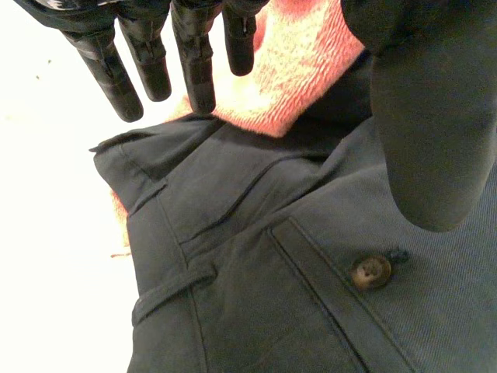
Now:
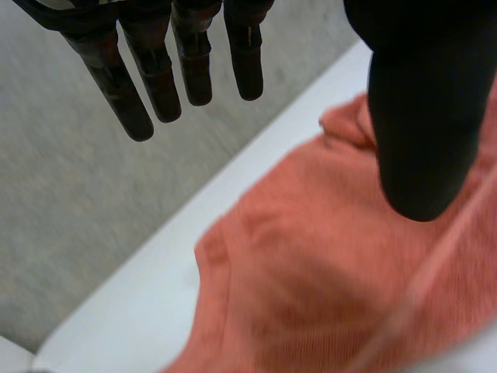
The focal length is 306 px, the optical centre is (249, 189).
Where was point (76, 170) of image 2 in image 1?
out of view
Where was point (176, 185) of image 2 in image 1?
out of view
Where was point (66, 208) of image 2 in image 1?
out of view
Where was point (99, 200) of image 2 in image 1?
out of view
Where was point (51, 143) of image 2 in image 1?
out of view
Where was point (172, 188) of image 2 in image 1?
out of view
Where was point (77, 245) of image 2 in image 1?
out of view
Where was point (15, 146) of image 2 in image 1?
out of view
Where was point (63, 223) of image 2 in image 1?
out of view
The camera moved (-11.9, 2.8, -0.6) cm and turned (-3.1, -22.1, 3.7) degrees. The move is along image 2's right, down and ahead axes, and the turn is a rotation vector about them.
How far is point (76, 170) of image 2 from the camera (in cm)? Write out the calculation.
Same point in image 1: out of view, so can't triangulate
Depth ≈ 57.7 cm
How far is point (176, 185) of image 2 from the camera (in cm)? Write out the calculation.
Same point in image 1: out of view, so can't triangulate
Depth ≈ 66.6 cm
